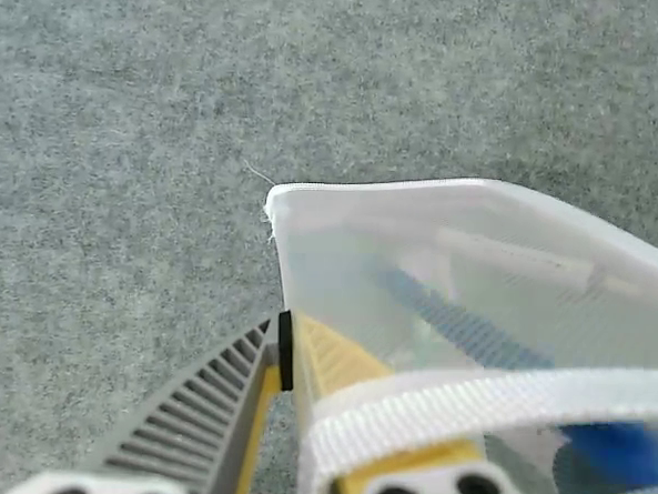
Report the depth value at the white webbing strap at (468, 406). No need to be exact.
9 centimeters
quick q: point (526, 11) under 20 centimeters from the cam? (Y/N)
N
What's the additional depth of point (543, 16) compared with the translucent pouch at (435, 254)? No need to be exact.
4 centimeters
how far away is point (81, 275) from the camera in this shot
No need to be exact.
27 centimeters
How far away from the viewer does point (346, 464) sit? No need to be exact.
8 centimeters
